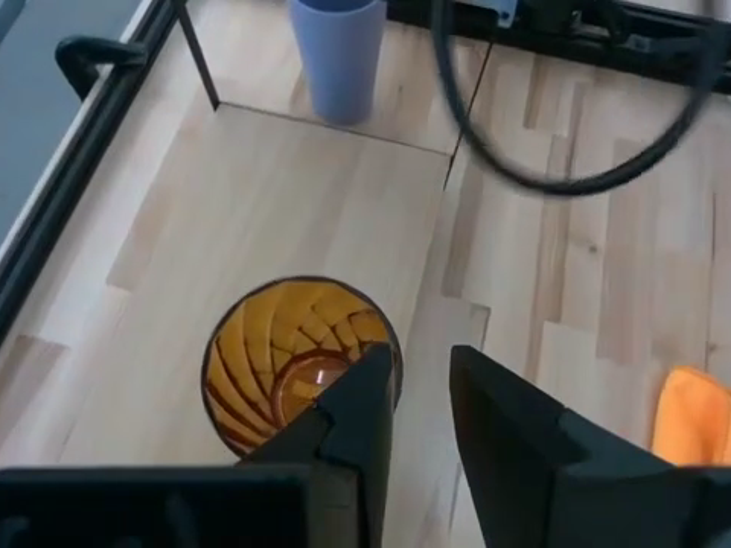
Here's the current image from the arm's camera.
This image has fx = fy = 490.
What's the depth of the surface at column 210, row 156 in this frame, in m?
The surface at column 210, row 156 sits about 0.400 m away.
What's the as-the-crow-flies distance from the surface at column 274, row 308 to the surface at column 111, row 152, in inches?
That's roughly 11.7 in.
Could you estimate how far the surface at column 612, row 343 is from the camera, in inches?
Roughly 15.3 in from the viewpoint.
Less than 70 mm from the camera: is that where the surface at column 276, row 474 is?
yes
